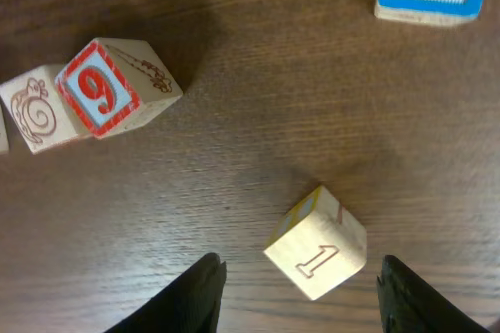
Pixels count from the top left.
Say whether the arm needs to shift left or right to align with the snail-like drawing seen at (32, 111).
Left

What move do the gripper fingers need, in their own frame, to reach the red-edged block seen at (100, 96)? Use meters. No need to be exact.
0.08 m to the left, 0.04 m up, 0.05 m forward

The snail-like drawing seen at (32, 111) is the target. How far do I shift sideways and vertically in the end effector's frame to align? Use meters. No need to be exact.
0.11 m to the left, 0.03 m up

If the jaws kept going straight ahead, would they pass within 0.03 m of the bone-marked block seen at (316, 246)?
Yes

